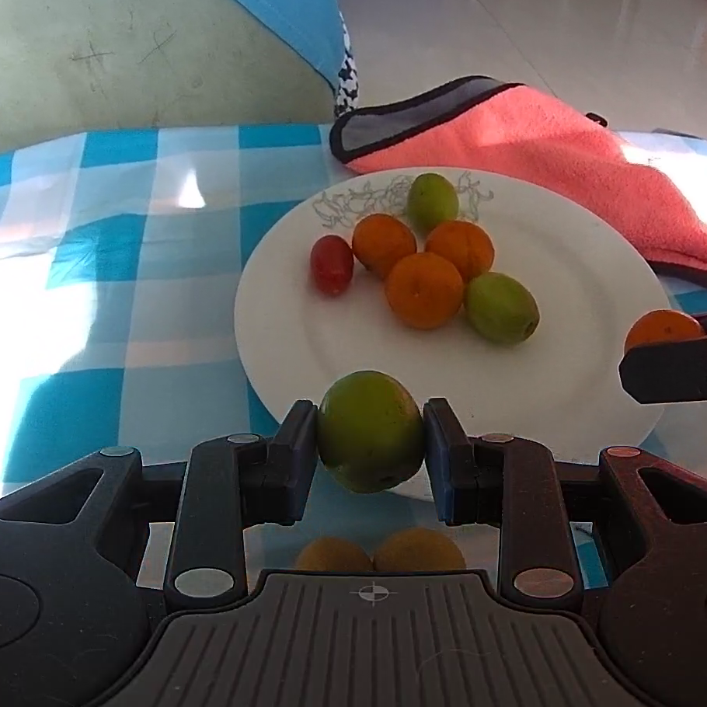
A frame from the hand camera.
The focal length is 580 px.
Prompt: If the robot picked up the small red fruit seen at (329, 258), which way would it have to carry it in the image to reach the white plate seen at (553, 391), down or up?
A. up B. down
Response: B. down

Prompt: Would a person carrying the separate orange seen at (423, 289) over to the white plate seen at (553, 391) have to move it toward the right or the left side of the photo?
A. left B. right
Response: B. right

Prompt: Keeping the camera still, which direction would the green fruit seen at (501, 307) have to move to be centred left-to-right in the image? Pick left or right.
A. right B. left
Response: B. left

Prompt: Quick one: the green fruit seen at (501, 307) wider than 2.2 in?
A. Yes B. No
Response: B. No

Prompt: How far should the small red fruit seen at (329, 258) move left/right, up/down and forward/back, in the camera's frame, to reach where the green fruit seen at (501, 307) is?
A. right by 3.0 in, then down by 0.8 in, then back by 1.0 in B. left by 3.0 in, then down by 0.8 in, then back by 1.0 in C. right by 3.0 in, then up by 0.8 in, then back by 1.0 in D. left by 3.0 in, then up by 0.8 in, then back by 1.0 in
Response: A. right by 3.0 in, then down by 0.8 in, then back by 1.0 in

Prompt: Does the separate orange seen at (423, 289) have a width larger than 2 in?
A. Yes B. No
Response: B. No

